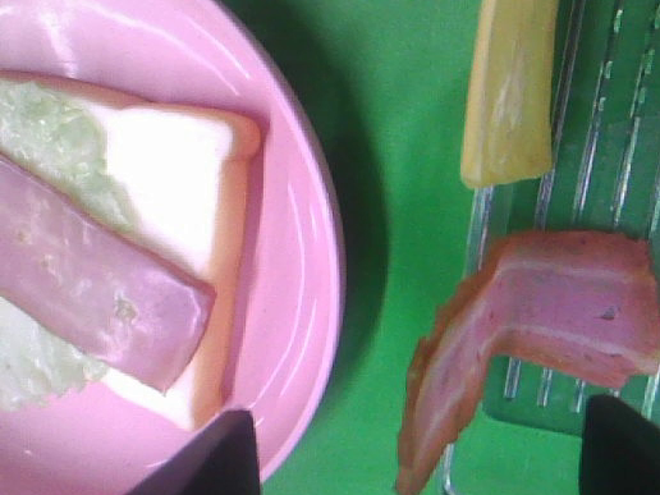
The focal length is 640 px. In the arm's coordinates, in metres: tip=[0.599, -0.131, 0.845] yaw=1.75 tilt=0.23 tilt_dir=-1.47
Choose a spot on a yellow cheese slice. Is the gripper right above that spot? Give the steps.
Yellow cheese slice: at (512, 88)
Spot straight below the gripper: (428, 400)
Offset right in the picture ≈ 0.011 m
Offset up in the picture ≈ 0.063 m
Picture right, in the arm's axes = (cos(yaw), sin(yaw)) = (cos(1.75), sin(1.75)) = (-0.178, 0.984)
Picture up, in the arm's axes = (-sin(yaw), cos(yaw)) = (-0.984, -0.178)
Move = offset right · picture right + offset up · picture up = 0.011 · (-0.178, 0.984) + 0.063 · (-0.984, -0.178) = (-0.064, 0.000) m
New position = tip + move = (0.599, -0.131) + (-0.064, 0.000) = (0.535, -0.131) m
Distance to move = √((-0.064)² + 0.000²) = 0.064 m
Lined up (within 0.02 m)? 0.064 ≥ 0.02, so no
